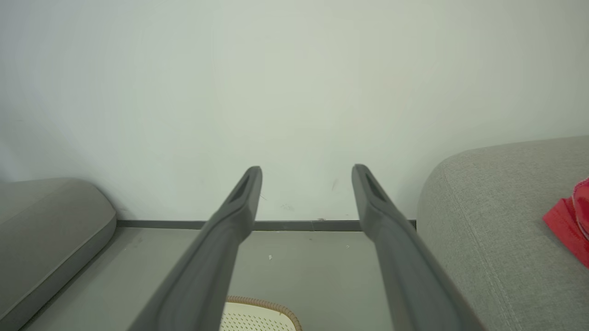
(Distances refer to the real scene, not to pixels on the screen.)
### Between the spot at pixel (214, 188) and the spot at pixel (432, 126), how far is it?
0.669 meters.

### Who's farther from the camera here, the spot at pixel (502, 150) or the spot at pixel (196, 97)?
The spot at pixel (196, 97).

### Does the camera see the spot at pixel (369, 58) from a shorter distance than the spot at pixel (471, 249)?
No.

### For my depth test, please say which of the spot at pixel (432, 126) and the spot at pixel (214, 188) is the farther object.
The spot at pixel (214, 188).

### What depth does the camera see the spot at pixel (83, 92) at?
0.708 meters.

### How far are the spot at pixel (502, 150) and the spot at pixel (83, 92) from each other?
1.098 meters.

